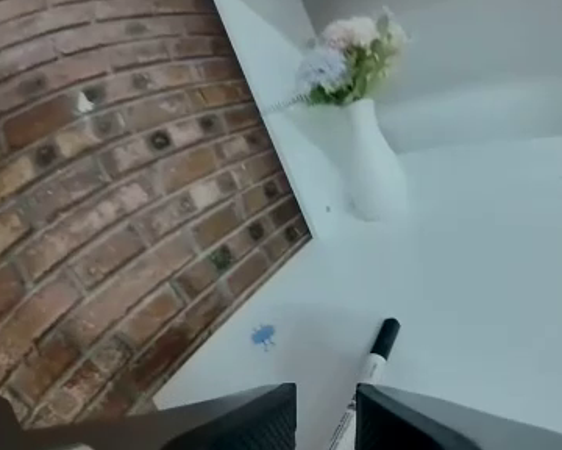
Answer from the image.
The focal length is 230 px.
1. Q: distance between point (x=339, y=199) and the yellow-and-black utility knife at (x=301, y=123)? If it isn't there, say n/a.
n/a
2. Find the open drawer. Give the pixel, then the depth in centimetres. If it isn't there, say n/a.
n/a
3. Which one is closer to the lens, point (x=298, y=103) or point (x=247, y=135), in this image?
Point (x=298, y=103).
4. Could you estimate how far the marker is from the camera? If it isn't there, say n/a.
~11.6 cm.
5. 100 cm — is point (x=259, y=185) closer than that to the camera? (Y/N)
Y.
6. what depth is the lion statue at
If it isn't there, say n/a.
n/a
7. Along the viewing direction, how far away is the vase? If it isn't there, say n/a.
~36.9 cm.
